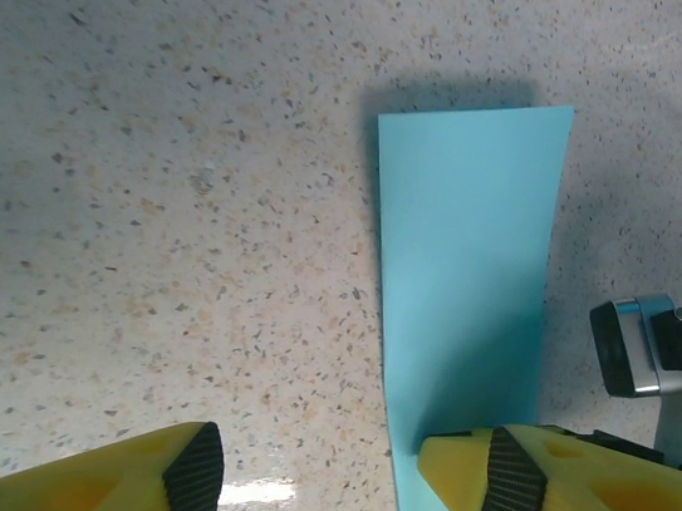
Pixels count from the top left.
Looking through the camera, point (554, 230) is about 25.8 cm away.
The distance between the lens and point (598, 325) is 21.8 cm.
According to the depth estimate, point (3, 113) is 12.7 cm from the camera.
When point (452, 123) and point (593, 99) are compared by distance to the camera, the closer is point (452, 123).
